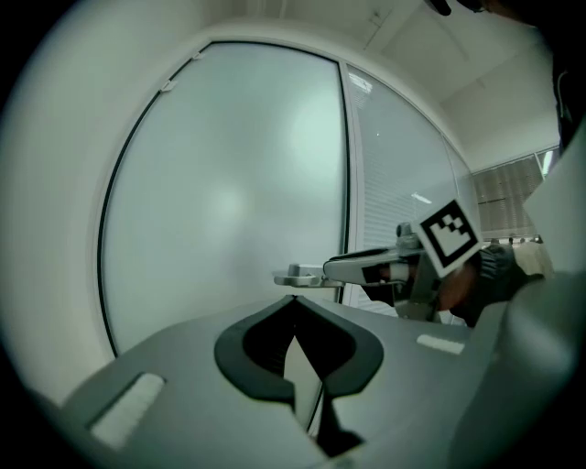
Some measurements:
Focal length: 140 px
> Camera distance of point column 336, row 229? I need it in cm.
In this image, the depth of point column 336, row 229 is roughly 42 cm.
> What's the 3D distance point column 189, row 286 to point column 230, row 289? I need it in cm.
Going straight from point column 189, row 286 to point column 230, row 289 covers 12 cm.
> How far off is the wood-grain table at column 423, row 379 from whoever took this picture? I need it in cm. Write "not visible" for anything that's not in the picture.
not visible
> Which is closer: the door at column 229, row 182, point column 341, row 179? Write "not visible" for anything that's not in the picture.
Of the door at column 229, row 182 and point column 341, row 179, the lower depth value goes to the door at column 229, row 182.
